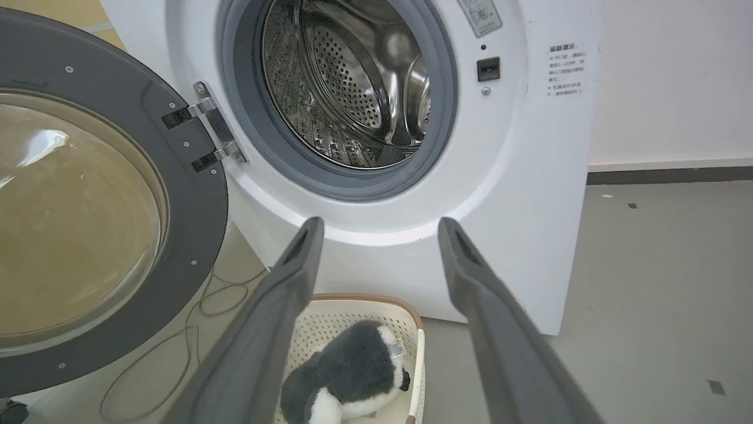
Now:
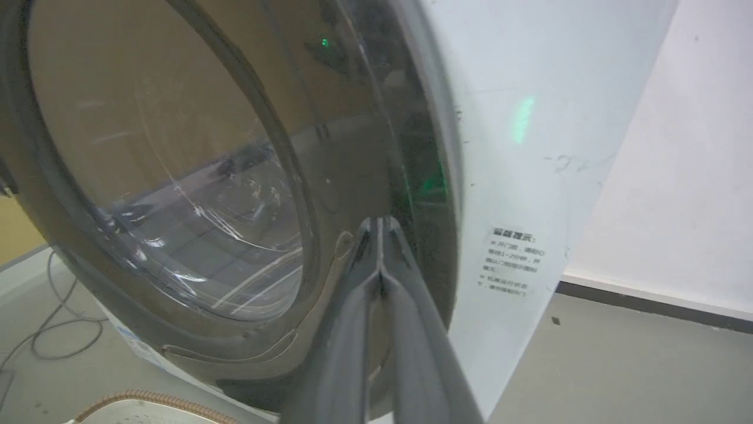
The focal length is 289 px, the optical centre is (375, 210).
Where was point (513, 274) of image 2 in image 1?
[569, 77]
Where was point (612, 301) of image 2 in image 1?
[689, 179]
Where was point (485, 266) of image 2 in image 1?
[549, 79]
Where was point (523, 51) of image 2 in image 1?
out of view
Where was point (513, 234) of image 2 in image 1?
[562, 47]
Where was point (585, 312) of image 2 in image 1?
[663, 195]
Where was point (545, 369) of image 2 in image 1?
[631, 244]
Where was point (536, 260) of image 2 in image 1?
[581, 61]
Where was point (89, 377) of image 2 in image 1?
hidden
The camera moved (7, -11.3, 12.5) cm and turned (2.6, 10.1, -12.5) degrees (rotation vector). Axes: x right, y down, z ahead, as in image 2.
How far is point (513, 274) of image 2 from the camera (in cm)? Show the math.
Match in image 1: (569, 77)
Lens distortion: small
Corrected for the turn = (569, 77) rotated by (-2.6, -10.1, 12.5) degrees = (520, 139)
Disparity in y = 139 − 274 = -135 px
Pixels from centre = 139 − 210 = -71 px
Depth = (focal length × move down − pixels from centre × move ahead) ÷ disparity = (289 × (-11.3) − (-71) × 12.5) ÷ (-135) = (-3265.7 − (-887.5)) ÷ (-135) = -2378.2 ÷ (-135) = 17.6 cm
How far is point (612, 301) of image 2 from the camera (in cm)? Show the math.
Match in image 1: (689, 179)
Lens distortion: too large to triangulate
Estimated depth ≈ 71.5 cm
